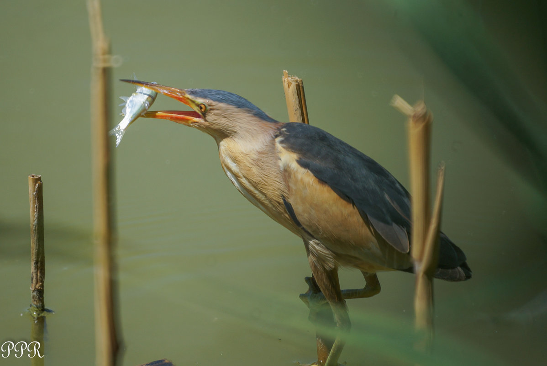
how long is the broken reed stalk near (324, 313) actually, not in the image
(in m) Approximately 0.228 m
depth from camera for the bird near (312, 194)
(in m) Approximately 0.491 m
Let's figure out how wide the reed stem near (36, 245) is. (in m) Approximately 0.010 m
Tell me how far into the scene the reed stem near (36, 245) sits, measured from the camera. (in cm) Approximately 60.4 cm
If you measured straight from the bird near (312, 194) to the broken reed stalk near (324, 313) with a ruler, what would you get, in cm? Approximately 11.9 cm
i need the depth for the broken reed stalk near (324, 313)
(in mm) Approximately 565 mm
